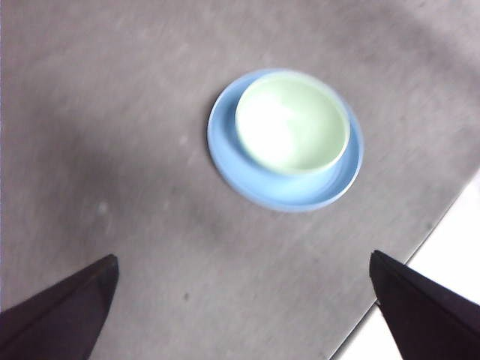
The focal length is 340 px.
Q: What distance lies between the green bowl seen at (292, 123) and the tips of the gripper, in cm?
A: 36.2 cm
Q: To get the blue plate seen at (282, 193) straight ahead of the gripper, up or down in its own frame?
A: down
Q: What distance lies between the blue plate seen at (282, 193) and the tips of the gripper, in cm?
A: 30.7 cm
